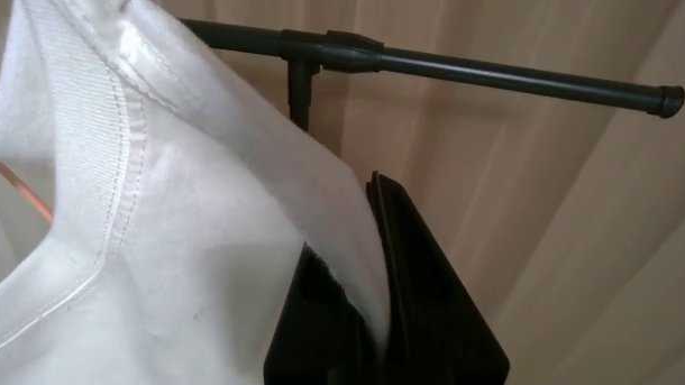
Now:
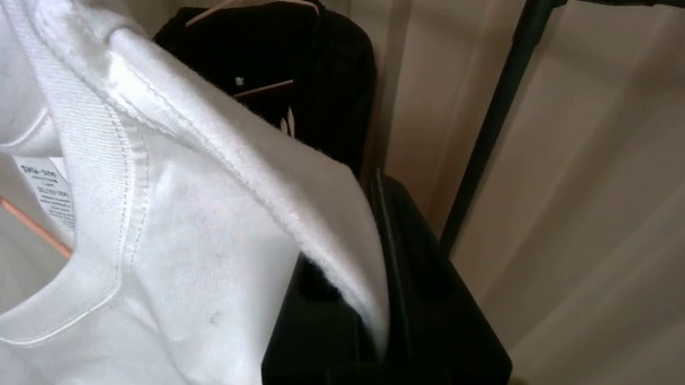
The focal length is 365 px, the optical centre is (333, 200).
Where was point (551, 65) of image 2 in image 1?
[356, 103]
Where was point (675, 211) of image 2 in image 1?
[481, 207]
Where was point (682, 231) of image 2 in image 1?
[491, 221]
